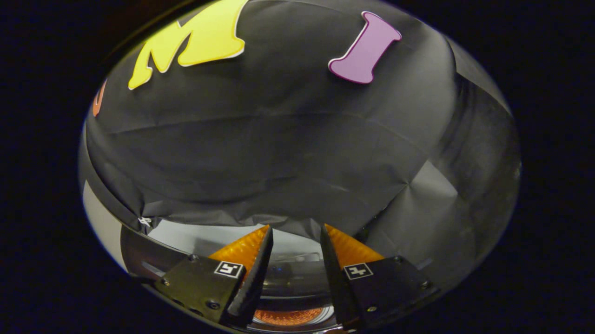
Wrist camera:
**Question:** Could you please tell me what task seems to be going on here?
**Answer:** Possibly arranging or handling colourful letters

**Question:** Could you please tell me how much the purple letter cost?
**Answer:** I'm sorry, but the photo can't show what the purple letter cost.

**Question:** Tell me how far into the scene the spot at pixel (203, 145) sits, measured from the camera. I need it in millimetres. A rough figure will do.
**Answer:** 343 millimeters

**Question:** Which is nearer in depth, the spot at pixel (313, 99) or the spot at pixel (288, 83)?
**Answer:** the spot at pixel (288, 83)

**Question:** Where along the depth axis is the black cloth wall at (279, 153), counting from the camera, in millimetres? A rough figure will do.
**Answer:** 420 millimeters

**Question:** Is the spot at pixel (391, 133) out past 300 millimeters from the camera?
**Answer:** yes

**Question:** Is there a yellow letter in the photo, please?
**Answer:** Yes, there is a yellow letter near the top of the photo.

